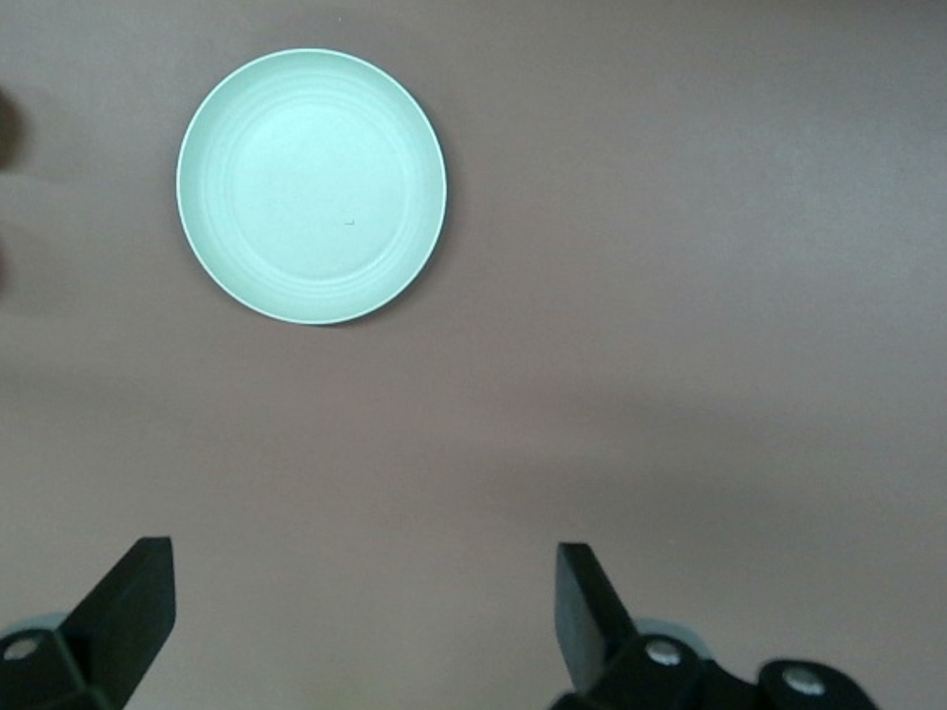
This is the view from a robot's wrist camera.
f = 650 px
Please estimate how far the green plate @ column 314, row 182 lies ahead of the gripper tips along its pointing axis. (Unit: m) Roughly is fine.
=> 0.42 m from the fingertips.
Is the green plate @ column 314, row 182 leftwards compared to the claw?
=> yes
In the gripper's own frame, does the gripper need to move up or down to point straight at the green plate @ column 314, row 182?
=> Go up.
